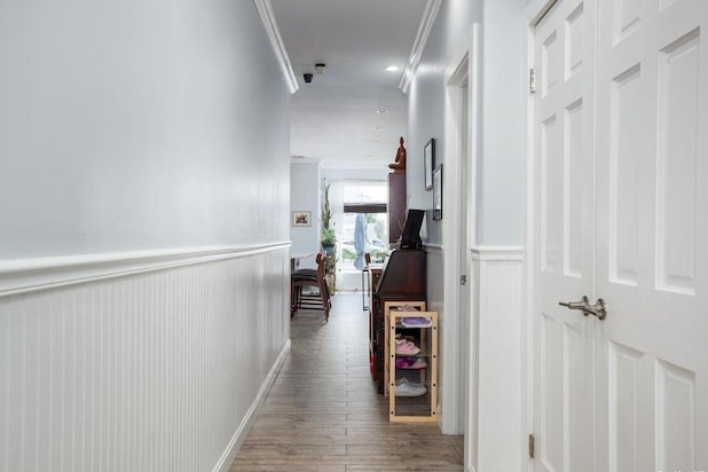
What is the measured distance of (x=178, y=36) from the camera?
1831mm

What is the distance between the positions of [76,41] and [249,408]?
2.43 metres

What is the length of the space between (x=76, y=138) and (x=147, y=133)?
16.5 inches

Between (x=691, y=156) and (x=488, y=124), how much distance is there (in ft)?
3.71

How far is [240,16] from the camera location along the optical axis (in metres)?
2.84

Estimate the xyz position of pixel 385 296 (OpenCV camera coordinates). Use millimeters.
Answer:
(222, 422, 3785)

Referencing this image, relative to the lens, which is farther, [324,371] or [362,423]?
[324,371]

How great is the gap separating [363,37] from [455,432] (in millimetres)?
2902

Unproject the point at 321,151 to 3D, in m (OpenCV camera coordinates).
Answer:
(-0.59, -1.53, 9.78)

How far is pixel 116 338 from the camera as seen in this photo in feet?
4.41

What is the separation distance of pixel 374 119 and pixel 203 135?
518 cm

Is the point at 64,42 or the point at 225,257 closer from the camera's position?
the point at 64,42

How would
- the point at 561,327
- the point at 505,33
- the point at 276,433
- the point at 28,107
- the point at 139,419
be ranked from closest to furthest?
the point at 28,107 < the point at 139,419 < the point at 561,327 < the point at 505,33 < the point at 276,433

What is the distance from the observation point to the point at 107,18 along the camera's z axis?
4.22 feet

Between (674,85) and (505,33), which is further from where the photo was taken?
(505,33)

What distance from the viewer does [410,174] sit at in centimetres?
493

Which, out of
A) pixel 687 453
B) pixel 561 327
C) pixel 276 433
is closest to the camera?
pixel 687 453

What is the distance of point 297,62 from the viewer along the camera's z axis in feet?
15.6

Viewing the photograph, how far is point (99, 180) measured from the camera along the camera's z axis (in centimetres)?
126

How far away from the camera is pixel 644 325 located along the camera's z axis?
4.44 feet

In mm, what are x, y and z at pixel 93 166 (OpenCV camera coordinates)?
(-594, -158, 1230)

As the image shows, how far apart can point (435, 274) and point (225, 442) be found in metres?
1.63

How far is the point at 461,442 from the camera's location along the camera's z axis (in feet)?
9.78
